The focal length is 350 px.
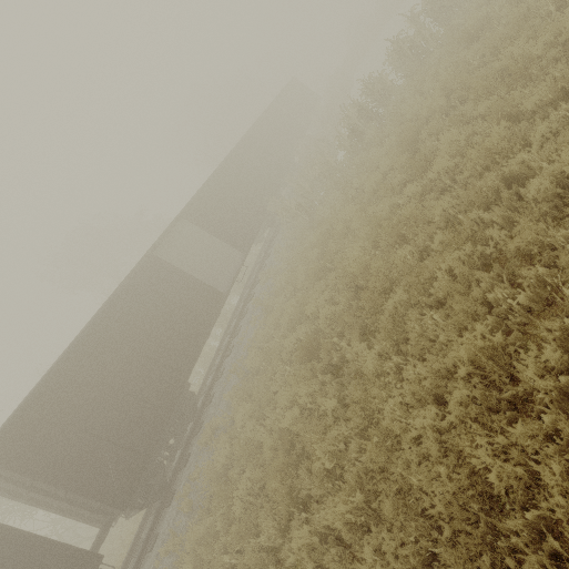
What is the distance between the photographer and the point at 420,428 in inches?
162

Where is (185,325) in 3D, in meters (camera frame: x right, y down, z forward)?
(-3.64, 1.47, 13.77)

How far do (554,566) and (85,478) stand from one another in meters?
10.7

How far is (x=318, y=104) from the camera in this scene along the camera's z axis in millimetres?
32492

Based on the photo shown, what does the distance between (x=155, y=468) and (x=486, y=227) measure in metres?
11.5

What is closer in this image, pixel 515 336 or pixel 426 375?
pixel 515 336

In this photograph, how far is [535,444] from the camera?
9.77ft

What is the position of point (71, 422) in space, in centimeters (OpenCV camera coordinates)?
(-577, 370, 1049)

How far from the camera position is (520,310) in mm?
3939

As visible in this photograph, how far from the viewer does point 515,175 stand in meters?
5.15

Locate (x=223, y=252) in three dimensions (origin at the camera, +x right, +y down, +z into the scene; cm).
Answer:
(-358, -201, 2149)

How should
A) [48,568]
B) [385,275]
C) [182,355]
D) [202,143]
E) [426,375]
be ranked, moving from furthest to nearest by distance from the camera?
[202,143] → [182,355] → [48,568] → [385,275] → [426,375]

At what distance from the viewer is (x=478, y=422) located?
12.5 feet

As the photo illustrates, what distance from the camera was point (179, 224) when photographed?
65.2ft

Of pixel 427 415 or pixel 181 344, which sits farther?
pixel 181 344

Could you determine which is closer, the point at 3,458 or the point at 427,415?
the point at 427,415

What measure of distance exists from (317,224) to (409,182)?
5327 mm

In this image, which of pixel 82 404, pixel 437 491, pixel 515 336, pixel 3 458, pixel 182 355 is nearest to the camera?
pixel 437 491

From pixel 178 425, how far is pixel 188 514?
322 cm

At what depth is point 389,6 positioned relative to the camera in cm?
3368
